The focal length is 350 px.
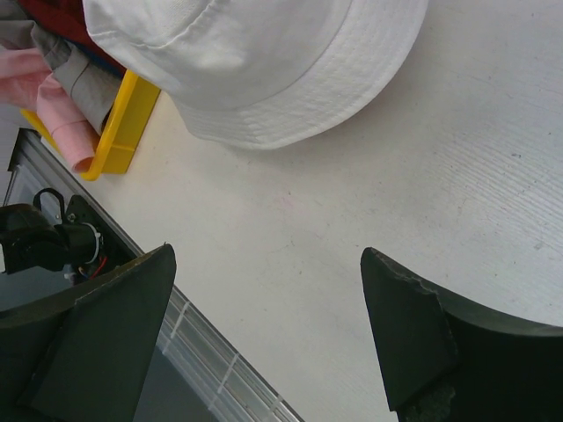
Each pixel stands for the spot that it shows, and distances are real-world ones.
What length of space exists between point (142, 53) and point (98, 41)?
0.113 ft

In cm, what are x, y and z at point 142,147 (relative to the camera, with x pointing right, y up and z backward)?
(-20.8, 10.3, -51.4)

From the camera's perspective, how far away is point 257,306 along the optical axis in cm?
41.2

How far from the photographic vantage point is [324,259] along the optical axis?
14.57 inches

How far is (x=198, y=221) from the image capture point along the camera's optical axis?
0.459 metres

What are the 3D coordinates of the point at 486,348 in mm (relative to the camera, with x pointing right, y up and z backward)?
(36, -23, -59)

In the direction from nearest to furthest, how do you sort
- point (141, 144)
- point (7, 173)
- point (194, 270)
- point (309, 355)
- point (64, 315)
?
point (64, 315) < point (309, 355) < point (194, 270) < point (141, 144) < point (7, 173)

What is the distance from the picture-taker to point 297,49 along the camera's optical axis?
217mm

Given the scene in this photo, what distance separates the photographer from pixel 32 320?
69mm

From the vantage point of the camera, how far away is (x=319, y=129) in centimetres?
26.9

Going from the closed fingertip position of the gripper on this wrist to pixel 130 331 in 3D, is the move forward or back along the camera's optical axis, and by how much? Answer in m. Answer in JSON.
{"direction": "back", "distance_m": 0.044}

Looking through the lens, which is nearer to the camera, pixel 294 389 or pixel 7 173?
pixel 294 389

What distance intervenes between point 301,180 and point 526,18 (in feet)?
0.795

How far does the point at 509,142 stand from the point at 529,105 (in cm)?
3.3

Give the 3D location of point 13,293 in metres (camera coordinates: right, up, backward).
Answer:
(-0.563, -0.162, -0.715)

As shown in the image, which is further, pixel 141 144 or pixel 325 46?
pixel 141 144

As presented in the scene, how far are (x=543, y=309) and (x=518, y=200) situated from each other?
0.090 m

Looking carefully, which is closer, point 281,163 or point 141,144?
point 281,163

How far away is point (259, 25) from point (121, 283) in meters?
0.163

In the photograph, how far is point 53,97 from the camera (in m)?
0.440

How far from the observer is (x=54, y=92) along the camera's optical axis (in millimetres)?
443

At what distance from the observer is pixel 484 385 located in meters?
0.060

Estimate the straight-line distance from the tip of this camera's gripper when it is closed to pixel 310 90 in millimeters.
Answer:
145

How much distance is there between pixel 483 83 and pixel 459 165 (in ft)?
0.242

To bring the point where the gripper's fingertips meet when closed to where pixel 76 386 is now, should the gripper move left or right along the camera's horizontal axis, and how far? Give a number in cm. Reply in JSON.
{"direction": "left", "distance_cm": 4.1}

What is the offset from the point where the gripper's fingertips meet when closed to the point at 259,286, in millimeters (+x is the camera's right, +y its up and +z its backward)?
(-20, -67, -261)

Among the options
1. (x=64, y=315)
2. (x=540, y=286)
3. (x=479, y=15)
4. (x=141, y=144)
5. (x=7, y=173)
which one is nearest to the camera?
(x=64, y=315)
